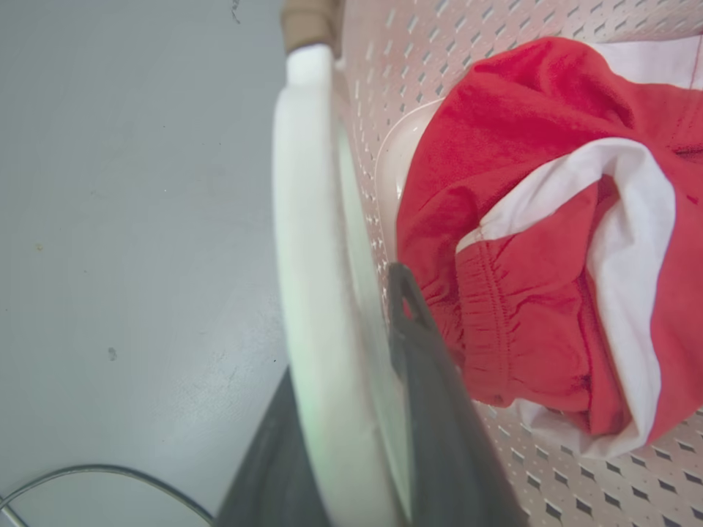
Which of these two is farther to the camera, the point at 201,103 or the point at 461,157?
the point at 201,103

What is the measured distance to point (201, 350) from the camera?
0.341 metres

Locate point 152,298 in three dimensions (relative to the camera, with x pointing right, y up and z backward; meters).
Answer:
(-0.188, -0.033, -0.354)

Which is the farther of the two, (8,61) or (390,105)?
(8,61)

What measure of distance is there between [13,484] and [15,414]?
7.7cm

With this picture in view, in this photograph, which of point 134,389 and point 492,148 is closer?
point 492,148

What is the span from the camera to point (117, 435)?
37.4 cm

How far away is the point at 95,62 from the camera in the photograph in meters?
0.434

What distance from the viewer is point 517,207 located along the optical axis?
179mm

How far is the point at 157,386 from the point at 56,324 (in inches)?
6.63

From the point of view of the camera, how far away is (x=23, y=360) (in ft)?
1.424

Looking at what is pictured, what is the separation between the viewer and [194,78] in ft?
1.407

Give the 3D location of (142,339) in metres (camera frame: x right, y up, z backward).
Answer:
(-0.202, -0.073, -0.362)

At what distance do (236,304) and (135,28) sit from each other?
37.2 centimetres

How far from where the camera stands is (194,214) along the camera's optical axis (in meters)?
0.340

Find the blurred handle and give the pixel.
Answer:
(313, 219)

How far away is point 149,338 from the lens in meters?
0.360

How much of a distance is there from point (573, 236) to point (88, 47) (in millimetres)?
560
